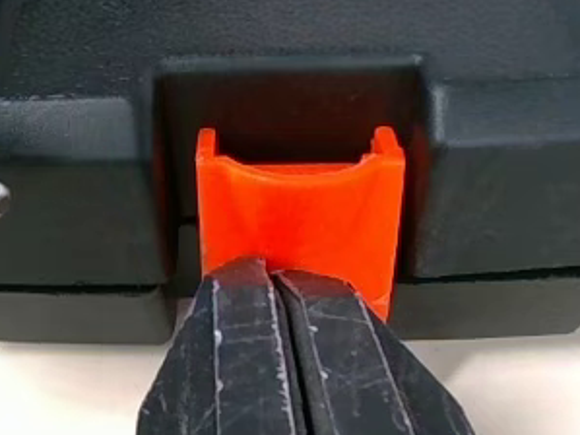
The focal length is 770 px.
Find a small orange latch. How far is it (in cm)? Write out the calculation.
Pixel: (307, 216)
Edges: (200, 222), (398, 222)
Size in pixels = 398 - 200 = 198 px
Real size ~ 2.6 cm
Distance = focal length * real size / size in pixels = 770 * 2.6 / 198 = 10.1 cm
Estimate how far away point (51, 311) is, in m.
0.130
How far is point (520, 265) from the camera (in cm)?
11.5
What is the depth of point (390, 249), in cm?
10.1
